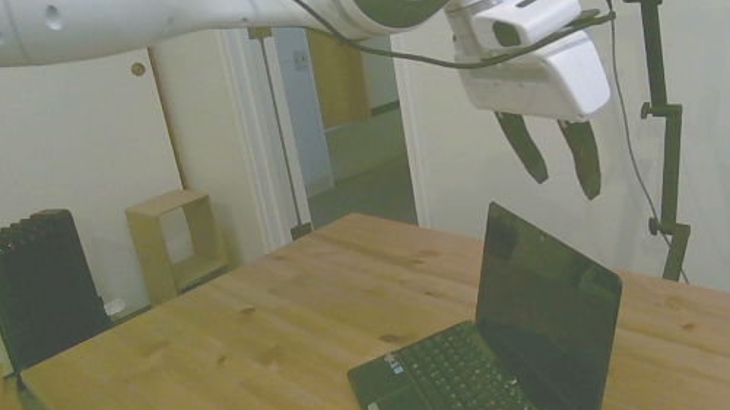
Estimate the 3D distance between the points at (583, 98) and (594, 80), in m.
0.019
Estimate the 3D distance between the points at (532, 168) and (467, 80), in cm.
12.1
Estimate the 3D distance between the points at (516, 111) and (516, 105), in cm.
4.5
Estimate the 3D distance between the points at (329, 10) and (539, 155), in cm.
27.9
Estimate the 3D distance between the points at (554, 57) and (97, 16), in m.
0.329
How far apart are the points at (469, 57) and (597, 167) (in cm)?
17.3
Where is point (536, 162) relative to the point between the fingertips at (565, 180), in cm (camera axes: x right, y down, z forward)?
-2.6, -1.8, 2.9
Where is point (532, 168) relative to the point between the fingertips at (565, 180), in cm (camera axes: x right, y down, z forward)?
-3.2, -1.2, 2.8
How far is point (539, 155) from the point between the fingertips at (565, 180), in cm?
4.6
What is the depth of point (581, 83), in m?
0.484
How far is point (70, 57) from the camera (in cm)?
38.3
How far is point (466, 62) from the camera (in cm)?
61.8
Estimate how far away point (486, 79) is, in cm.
60.1
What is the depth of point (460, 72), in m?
0.641
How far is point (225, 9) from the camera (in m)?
0.499
